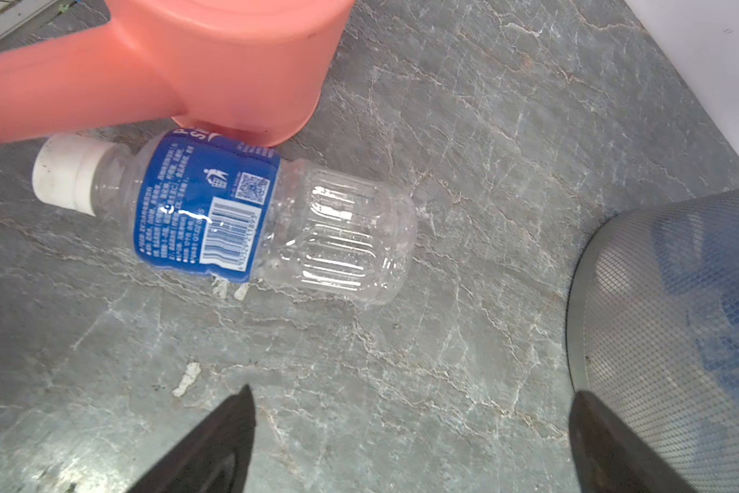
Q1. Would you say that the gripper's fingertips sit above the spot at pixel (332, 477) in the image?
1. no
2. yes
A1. 2

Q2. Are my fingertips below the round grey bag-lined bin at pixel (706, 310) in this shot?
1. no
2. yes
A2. 2

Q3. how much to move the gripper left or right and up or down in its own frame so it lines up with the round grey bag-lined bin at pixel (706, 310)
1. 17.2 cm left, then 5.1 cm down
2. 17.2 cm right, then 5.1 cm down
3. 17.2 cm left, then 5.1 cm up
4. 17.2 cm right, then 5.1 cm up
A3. 2

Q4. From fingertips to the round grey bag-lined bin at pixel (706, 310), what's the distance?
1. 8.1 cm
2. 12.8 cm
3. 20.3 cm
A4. 3

